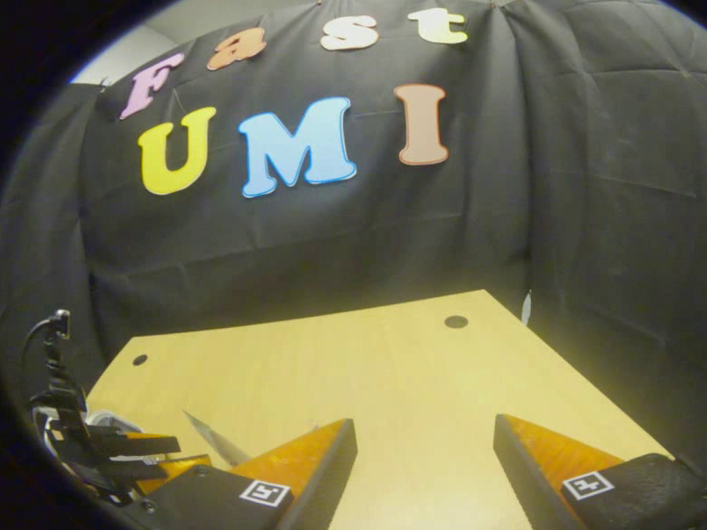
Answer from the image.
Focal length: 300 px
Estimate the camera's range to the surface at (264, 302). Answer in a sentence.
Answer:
The surface at (264, 302) sits 90.0 cm from the camera.
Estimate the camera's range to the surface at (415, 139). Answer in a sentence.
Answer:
The surface at (415, 139) sits 85.3 cm from the camera.
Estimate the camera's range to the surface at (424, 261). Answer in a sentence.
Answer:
The surface at (424, 261) sits 90.7 cm from the camera.
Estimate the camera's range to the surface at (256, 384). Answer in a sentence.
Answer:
The surface at (256, 384) sits 47.8 cm from the camera.
